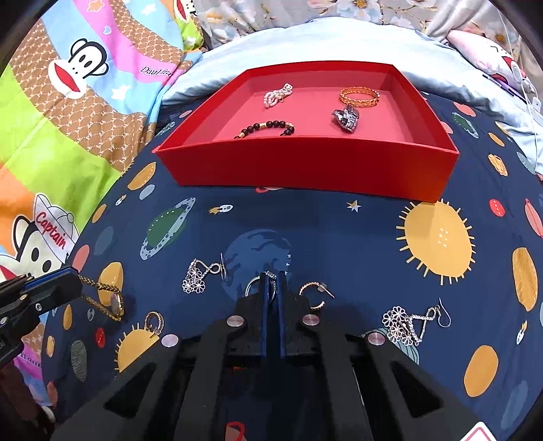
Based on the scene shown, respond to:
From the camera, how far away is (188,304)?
132 mm

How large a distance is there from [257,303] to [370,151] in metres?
0.106

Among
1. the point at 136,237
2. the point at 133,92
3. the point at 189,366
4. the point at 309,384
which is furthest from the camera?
the point at 133,92

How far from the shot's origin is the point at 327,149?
4.77 inches

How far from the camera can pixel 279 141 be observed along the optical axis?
12.6cm

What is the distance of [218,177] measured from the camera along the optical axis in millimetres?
176

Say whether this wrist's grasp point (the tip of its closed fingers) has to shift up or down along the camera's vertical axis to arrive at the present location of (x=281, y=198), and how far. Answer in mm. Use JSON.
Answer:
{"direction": "up", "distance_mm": 60}

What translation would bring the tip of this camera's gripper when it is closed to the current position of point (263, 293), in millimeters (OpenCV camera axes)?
(-5, -5, -30)

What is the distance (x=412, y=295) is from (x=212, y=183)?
0.182 metres

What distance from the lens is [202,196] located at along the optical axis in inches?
7.36

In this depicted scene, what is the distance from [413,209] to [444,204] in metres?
0.033

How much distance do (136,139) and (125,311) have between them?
14.04 inches

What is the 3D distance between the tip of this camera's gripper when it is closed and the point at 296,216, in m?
0.052

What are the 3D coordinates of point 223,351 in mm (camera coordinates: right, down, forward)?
(-17, 42, 62)

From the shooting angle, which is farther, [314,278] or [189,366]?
[314,278]

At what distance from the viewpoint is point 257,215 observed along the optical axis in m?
0.159

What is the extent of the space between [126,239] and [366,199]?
0.759 feet

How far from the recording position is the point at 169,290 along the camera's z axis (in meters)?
0.142

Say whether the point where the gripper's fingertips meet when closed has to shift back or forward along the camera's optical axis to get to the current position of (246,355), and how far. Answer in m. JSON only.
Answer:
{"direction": "back", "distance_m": 0.063}

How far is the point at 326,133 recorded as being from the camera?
19.9cm

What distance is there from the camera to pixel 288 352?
6.7cm

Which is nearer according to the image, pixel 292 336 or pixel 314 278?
pixel 292 336

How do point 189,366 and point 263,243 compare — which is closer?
point 189,366

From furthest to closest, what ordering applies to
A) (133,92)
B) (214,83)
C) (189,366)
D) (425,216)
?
(133,92)
(214,83)
(425,216)
(189,366)

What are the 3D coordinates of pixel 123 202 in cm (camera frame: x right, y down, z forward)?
(-19.8, -3.5, 22.7)

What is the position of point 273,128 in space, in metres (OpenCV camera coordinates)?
(0.000, -0.116, 0.225)

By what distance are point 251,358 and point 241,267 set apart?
7.7cm
